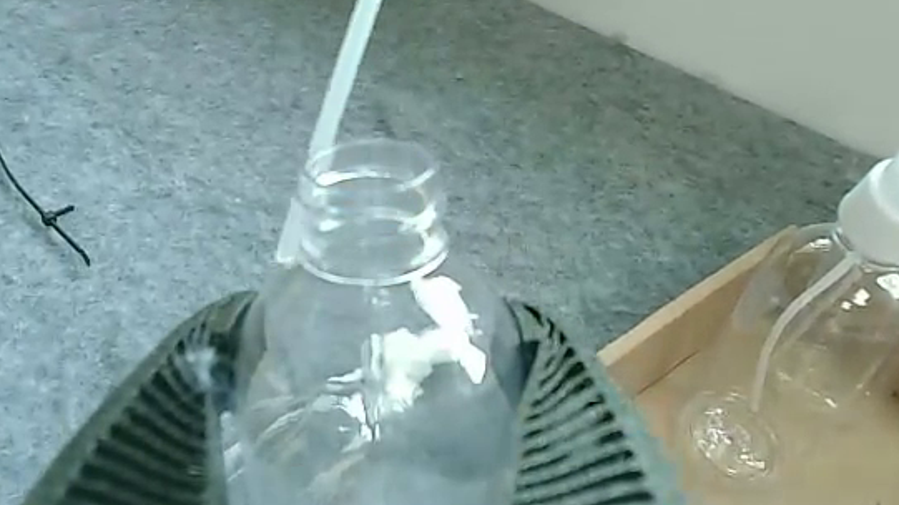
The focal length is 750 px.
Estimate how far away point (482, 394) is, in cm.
11.0
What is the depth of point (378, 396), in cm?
10.8
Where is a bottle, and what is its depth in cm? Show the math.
Location: (378, 357)
Endpoints: (238, 354), (519, 354)
Size in the image = 519 − 238 = 281 px
Actual size ≈ 4.1 cm
Depth = focal length × actual size ÷ size in the image = 750 × 4.1 ÷ 281 = 10.9 cm
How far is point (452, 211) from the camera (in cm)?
34.5
